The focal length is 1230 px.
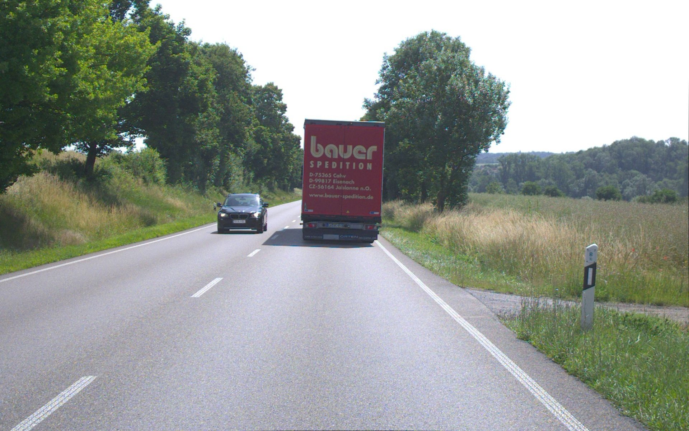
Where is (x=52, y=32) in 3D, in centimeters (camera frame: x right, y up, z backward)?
(-663, 406, -2814)

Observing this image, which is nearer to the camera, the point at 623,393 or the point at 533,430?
the point at 533,430

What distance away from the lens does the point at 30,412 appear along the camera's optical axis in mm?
8554

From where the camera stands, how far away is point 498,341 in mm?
13048

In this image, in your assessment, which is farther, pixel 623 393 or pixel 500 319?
pixel 500 319

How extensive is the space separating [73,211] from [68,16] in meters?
14.0

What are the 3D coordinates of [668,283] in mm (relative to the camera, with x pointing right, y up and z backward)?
(5823, -1292, -21976)

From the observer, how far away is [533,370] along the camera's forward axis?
11.0 m

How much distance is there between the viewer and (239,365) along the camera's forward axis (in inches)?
428

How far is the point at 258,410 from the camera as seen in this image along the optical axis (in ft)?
28.6

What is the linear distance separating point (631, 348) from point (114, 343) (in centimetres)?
512

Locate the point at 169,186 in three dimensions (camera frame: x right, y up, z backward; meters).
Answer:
(-10.40, 1.50, -74.23)

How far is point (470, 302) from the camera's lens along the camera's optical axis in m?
18.1

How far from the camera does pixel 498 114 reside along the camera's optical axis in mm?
59083

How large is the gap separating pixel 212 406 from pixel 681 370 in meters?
3.85

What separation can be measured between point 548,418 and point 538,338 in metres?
4.53

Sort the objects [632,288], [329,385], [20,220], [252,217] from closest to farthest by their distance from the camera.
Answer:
1. [329,385]
2. [632,288]
3. [20,220]
4. [252,217]

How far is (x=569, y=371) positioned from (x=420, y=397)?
6.48ft

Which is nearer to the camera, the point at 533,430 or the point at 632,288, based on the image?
the point at 533,430

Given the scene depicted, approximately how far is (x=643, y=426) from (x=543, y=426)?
2.29 feet

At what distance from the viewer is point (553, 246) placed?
1001 inches

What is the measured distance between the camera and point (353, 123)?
38.3 metres

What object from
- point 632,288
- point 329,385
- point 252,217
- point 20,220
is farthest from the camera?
point 252,217
